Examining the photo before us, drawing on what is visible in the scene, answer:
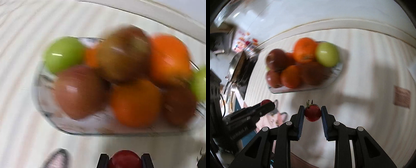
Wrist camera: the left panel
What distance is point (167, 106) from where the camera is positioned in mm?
187

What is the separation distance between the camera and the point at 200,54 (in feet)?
1.047

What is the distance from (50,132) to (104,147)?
0.081 meters

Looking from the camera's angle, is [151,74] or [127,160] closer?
[127,160]

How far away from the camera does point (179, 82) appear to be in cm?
19.2

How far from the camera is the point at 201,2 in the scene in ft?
0.848

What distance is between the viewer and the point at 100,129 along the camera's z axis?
199 mm

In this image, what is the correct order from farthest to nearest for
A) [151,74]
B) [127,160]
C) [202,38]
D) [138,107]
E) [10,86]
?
1. [202,38]
2. [10,86]
3. [151,74]
4. [138,107]
5. [127,160]

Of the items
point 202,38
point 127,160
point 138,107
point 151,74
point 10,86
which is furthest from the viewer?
point 202,38

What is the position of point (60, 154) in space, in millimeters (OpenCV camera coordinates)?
(-61, 94, 194)

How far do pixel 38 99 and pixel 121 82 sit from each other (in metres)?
0.115

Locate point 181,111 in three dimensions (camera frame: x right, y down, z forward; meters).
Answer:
(0.102, 0.032, 0.181)

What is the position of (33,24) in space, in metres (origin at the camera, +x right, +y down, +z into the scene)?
(-0.157, -0.140, 0.312)

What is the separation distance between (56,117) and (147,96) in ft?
0.397

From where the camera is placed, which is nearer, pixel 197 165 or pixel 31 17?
pixel 197 165

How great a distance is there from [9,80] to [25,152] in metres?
0.129

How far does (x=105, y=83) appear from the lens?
0.628 ft

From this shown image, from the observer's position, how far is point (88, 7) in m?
0.352

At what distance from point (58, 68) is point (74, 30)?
14.2cm

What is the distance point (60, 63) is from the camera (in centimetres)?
19.7

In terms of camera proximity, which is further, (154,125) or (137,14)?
(137,14)

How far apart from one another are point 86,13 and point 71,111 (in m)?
0.255

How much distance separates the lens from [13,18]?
1.068 feet
